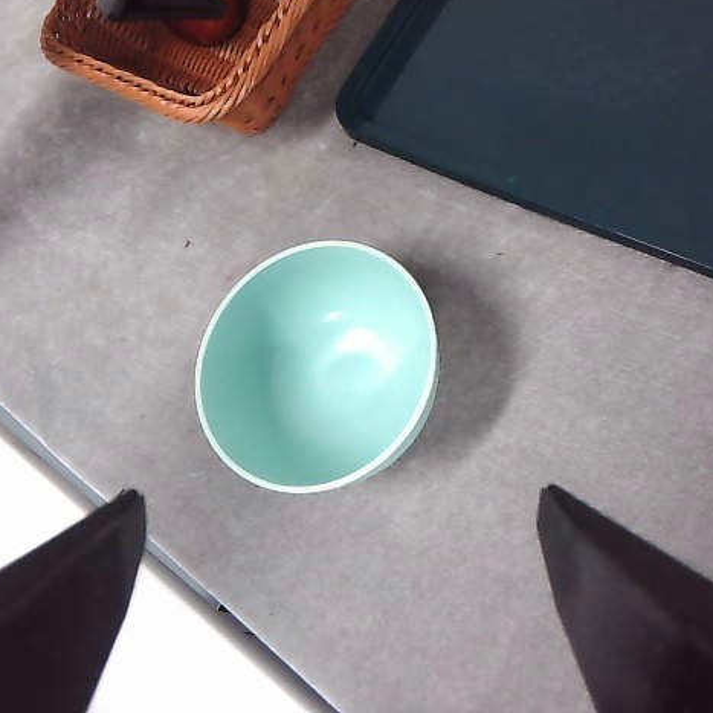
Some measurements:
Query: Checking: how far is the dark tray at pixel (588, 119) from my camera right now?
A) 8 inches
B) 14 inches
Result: B) 14 inches
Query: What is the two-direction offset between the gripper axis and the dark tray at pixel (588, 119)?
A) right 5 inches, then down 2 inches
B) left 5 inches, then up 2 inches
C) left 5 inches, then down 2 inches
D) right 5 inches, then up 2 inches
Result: D) right 5 inches, then up 2 inches
